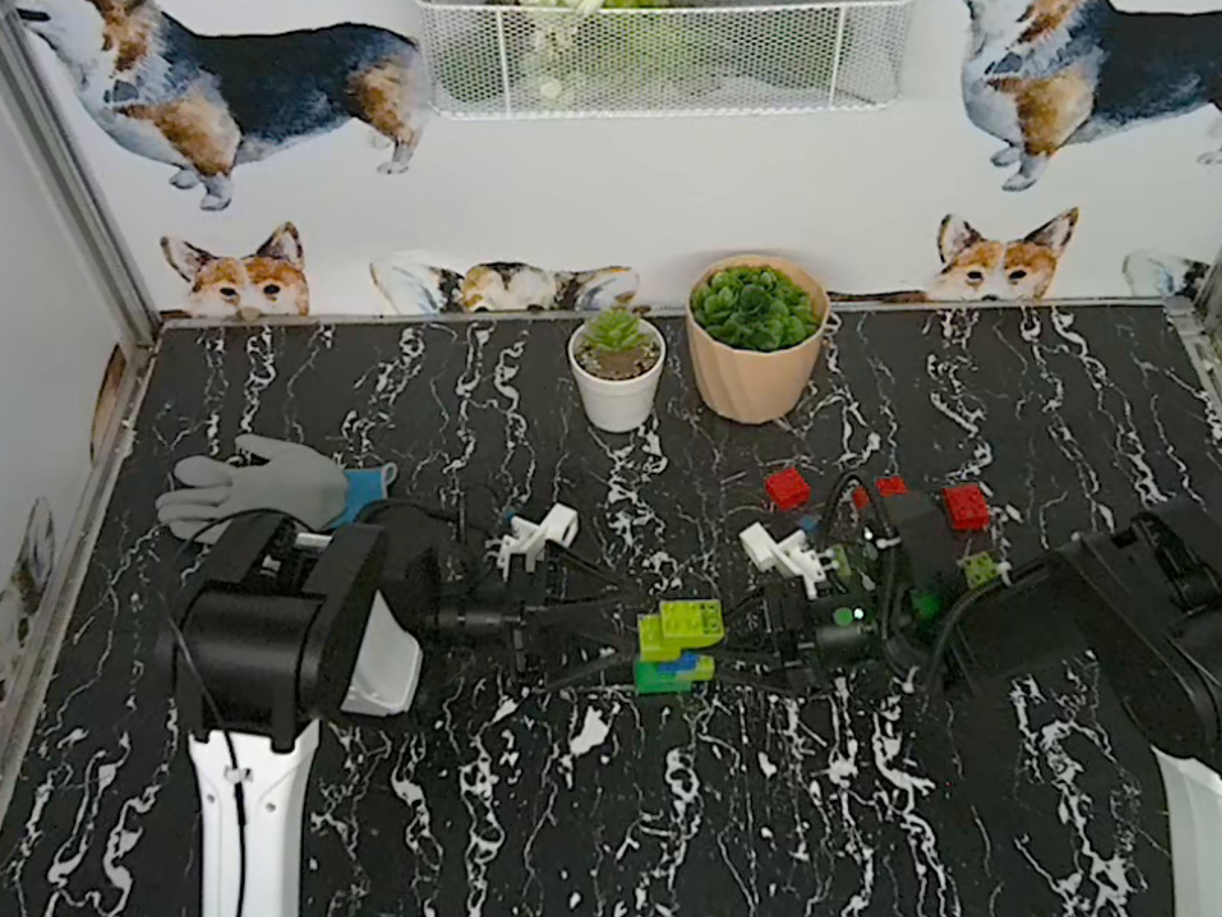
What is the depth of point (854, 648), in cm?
88.4
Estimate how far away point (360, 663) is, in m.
0.658
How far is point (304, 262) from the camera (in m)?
1.244
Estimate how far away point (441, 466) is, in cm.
111.5
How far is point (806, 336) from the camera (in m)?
1.073
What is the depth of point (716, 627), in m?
0.889
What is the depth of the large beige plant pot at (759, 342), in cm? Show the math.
True span ~ 17.3 cm
Edge pixels: (759, 254), (759, 429)
Apparent span = 429 - 254 = 175 px
Focal length ~ 1140 px
Distance from the camera = focal length * true span / apparent span = 1140 * 17.3 / 175 = 112.7 cm
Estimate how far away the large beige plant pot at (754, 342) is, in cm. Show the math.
True span ~ 13.1 cm
Edge pixels: (684, 342), (824, 342)
Apparent span = 824 - 684 = 140 px
Distance from the camera = focal length * true span / apparent span = 1140 * 13.1 / 140 = 106.7 cm
